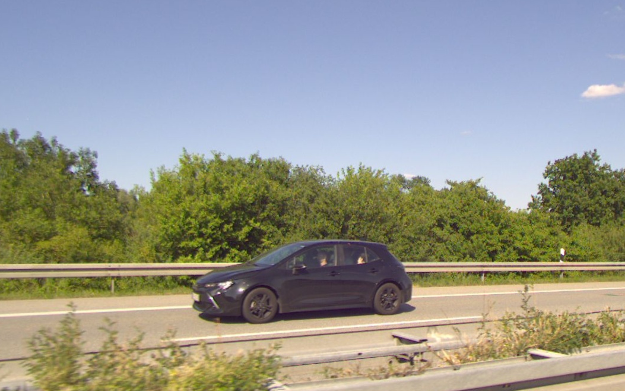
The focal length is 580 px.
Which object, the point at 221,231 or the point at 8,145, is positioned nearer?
the point at 221,231

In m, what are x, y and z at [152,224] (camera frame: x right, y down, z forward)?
(-4.94, 0.90, 18.87)

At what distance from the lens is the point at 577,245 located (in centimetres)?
2523

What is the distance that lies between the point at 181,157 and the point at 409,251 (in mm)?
10997

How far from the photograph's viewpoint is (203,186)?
2021 centimetres

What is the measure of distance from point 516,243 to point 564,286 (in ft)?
23.5

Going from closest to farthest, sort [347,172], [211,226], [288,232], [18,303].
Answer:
[18,303], [211,226], [288,232], [347,172]

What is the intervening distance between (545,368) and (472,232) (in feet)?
70.1

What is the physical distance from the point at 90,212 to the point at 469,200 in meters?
15.0

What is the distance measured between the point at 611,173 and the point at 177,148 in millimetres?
35243

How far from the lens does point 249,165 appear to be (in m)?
21.9

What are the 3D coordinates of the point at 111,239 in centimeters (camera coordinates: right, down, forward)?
(-606, 132, 1848)

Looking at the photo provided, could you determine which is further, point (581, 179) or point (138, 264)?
point (581, 179)

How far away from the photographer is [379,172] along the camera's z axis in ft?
80.9

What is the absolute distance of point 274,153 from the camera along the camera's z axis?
24010 mm

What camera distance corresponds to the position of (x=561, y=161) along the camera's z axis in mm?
45571

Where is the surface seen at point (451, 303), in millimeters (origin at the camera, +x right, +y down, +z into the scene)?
(2952, 2206, 12087)

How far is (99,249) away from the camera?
17809 mm

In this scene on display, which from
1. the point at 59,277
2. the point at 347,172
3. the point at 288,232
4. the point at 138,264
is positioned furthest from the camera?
the point at 347,172

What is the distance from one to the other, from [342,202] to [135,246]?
23.9 ft

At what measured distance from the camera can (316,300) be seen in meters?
11.0

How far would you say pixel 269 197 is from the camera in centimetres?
2064
